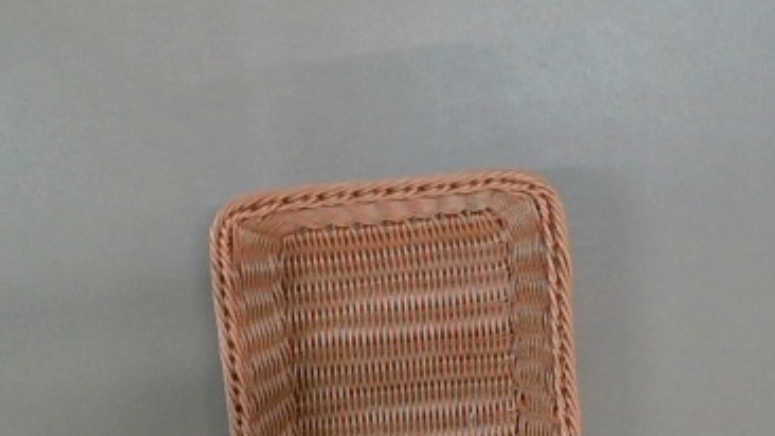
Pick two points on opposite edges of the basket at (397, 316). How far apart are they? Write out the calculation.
Real size ≈ 23.8 cm
Edges: (233, 431), (577, 400)
Apparent size = sqrt((577 - 233)^2 + (431 - 400)^2) = 345 px
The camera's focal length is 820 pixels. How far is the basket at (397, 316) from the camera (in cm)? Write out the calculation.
Distance = focal length * real size / apparent size = 820 * 23.8 / 345 = 56.6 cm
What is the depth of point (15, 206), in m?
0.617
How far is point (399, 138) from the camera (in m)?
0.610
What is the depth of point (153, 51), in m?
0.606
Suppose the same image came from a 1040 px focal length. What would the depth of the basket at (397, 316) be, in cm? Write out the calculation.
Distance = focal length * real size / apparent size = 1040 * 23.8 / 345 = 71.7 cm
